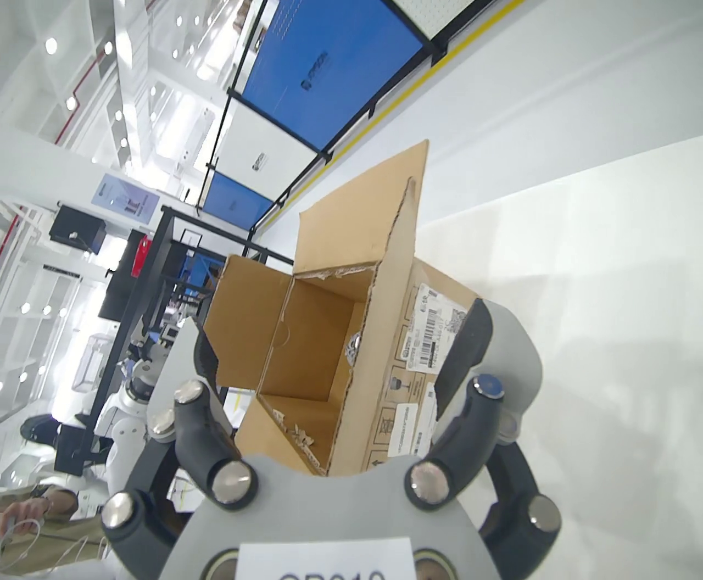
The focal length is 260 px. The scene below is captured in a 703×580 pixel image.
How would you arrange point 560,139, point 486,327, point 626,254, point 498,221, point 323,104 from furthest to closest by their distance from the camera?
point 323,104, point 560,139, point 498,221, point 626,254, point 486,327

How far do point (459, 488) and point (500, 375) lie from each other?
1.25 inches

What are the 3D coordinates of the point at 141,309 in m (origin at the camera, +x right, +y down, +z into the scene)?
(-0.638, 0.066, 0.810)

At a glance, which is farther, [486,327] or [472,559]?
[486,327]

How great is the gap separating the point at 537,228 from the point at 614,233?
0.076 m

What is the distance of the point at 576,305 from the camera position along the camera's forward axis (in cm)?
26.2

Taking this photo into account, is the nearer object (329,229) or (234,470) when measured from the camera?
(234,470)

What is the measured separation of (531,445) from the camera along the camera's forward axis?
0.849 ft

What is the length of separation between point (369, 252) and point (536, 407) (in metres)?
0.236

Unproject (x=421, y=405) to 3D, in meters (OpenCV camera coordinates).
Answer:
(0.072, 0.113, 0.256)

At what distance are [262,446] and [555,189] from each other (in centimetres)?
50.4

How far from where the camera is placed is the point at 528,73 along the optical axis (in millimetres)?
1161

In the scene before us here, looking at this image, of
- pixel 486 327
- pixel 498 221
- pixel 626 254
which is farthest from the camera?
pixel 498 221

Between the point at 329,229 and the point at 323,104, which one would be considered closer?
the point at 329,229

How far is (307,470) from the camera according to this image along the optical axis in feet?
0.900

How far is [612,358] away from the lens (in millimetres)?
227

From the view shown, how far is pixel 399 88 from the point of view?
2.136 metres

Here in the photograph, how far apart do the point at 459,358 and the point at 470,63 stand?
2.137 meters

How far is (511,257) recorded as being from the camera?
0.333 metres

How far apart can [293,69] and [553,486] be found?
279.5 centimetres

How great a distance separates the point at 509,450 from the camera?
0.246 ft

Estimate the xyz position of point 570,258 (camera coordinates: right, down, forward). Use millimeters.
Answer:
(243, -32, 277)

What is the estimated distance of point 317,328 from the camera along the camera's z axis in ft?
1.712
